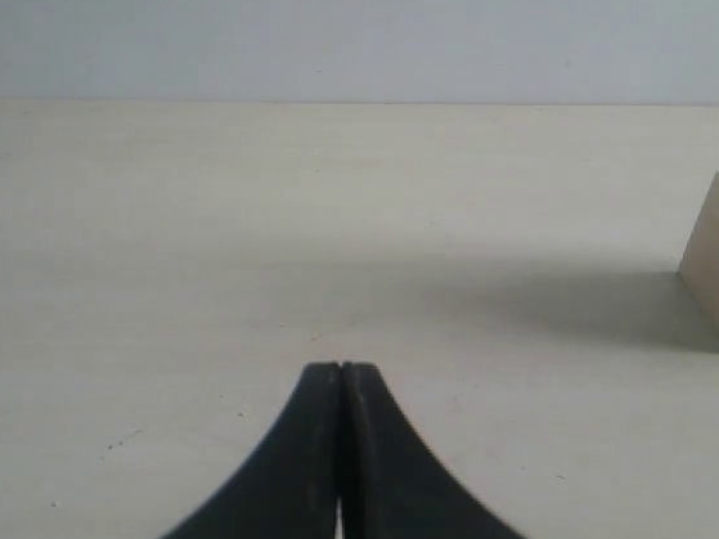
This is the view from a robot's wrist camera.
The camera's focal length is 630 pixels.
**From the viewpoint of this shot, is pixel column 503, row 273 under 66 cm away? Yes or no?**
yes

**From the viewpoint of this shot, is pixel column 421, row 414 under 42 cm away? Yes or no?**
yes

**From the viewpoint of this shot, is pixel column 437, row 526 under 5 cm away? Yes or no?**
no

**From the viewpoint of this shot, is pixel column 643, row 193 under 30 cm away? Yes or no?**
no

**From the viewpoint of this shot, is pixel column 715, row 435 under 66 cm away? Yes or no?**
yes

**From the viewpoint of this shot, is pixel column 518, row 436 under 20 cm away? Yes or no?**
no

